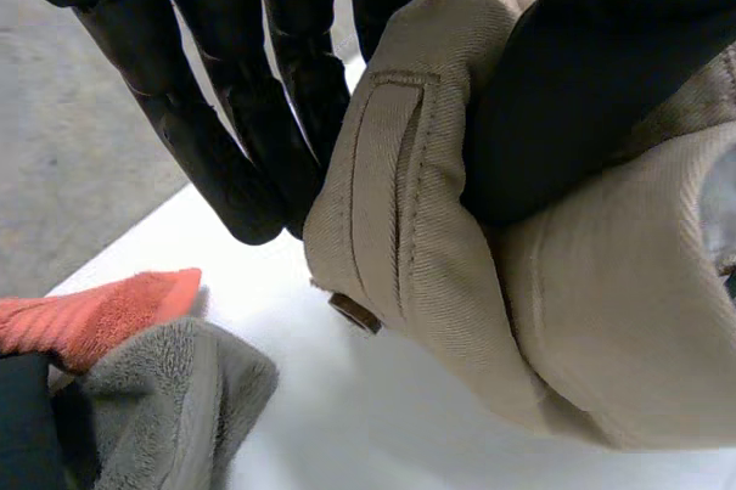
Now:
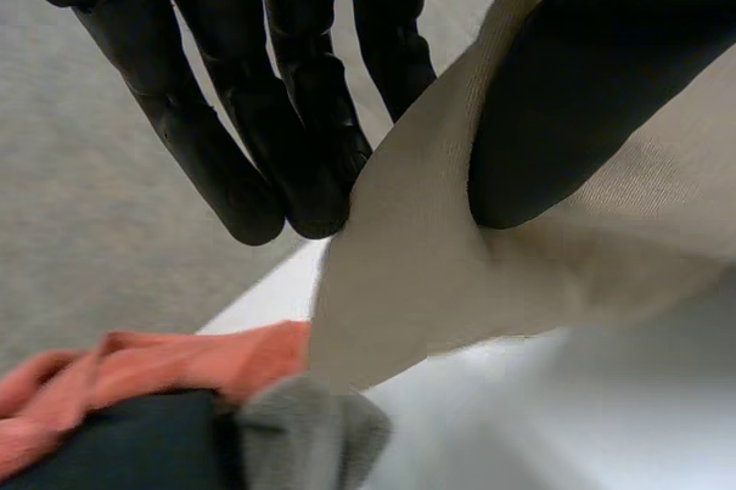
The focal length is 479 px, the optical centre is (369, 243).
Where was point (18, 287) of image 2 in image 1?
out of view
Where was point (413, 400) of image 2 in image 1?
[300, 341]
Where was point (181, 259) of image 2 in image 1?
[4, 218]
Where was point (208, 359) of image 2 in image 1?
[40, 316]
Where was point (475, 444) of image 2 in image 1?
[373, 375]
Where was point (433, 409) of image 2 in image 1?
[324, 347]
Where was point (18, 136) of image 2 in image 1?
out of view
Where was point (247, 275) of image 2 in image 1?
[95, 237]
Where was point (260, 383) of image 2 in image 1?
[113, 339]
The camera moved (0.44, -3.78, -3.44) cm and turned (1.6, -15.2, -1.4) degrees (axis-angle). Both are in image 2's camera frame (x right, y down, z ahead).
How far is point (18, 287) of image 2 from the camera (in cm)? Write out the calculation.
In image 1: out of view, so can't triangulate
Estimated depth ≈ 52.3 cm
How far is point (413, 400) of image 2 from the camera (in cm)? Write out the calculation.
In image 1: (300, 341)
Lens distortion: small
Without the rotation = (300, 341) rotated by (-1.6, 15.2, 1.4) degrees = (425, 355)
Disparity in y = 355 - 400 = -45 px
Pixels from centre = 355 - 243 = 112 px
Depth = (focal length × move down - pixels from centre × move ahead) / disparity = (479 × (-3.78) - 112 × (-3.44)) / (-45) = (-1810.62 - (-385.28)) / (-45) = -1425.34 / (-45) = 31.7 cm
